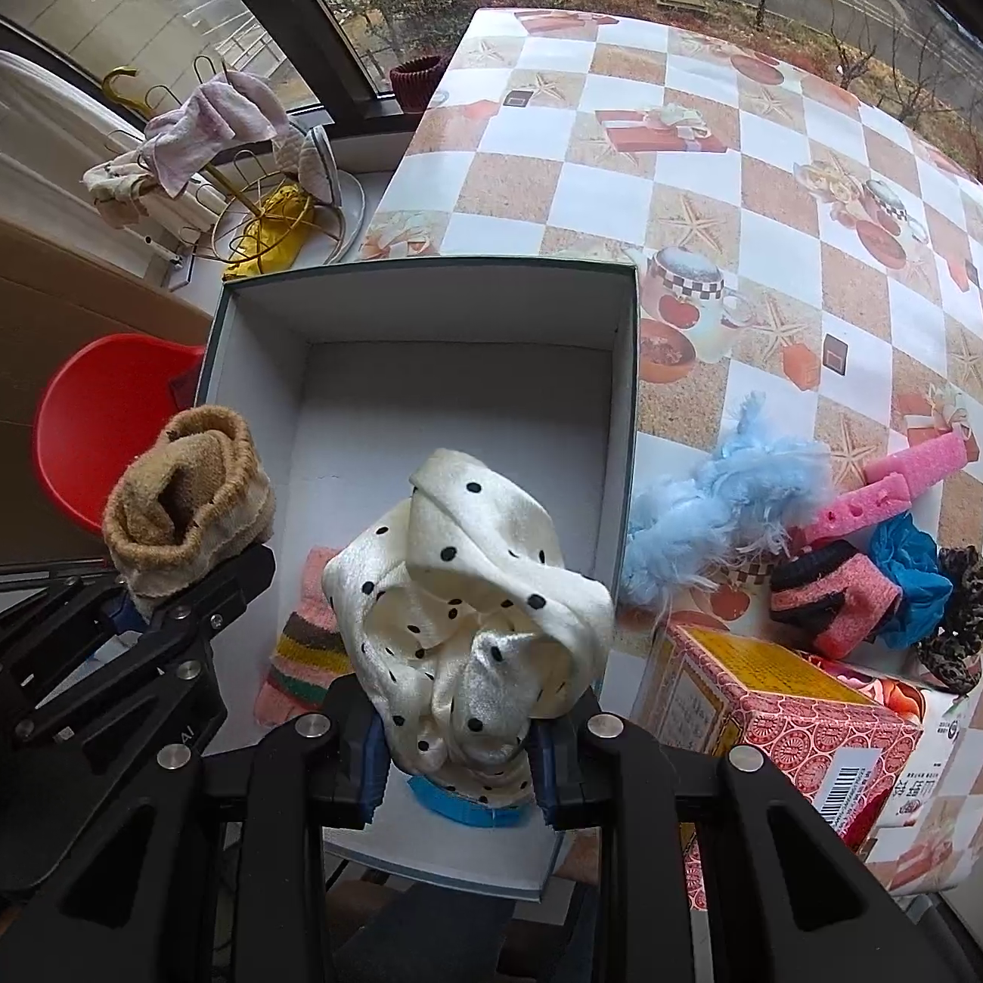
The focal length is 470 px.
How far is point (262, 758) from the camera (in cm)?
6.8
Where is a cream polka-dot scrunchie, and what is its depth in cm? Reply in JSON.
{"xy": [468, 633], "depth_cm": 8.4}
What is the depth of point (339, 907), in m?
0.414
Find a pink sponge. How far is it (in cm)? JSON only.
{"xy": [863, 507], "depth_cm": 17.4}
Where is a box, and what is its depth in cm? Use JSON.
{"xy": [355, 370], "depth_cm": 28.5}
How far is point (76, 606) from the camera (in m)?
0.121
